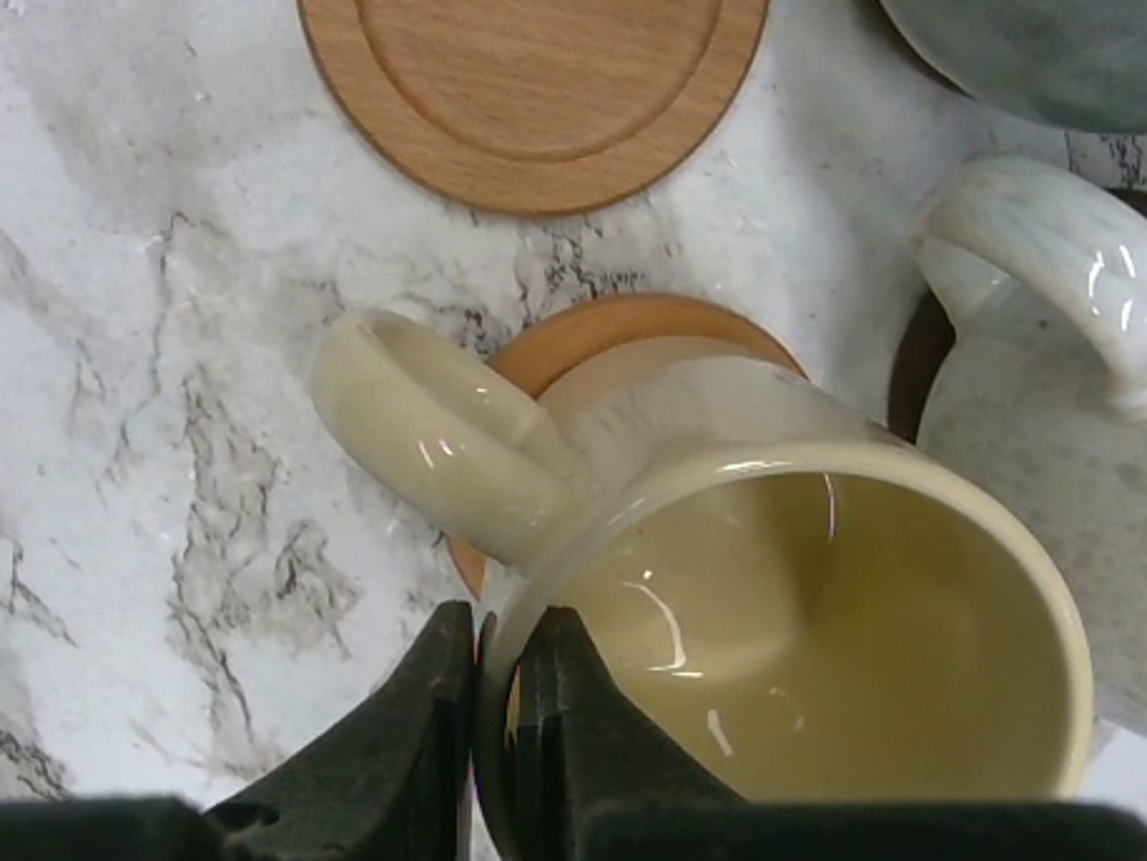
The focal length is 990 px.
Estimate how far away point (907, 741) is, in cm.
16.4
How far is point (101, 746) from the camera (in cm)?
24.1
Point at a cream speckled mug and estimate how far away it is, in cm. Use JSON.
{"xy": [1145, 400], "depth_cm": 14.9}
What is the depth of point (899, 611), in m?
0.17
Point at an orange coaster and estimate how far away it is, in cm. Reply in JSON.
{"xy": [538, 48], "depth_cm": 18.8}
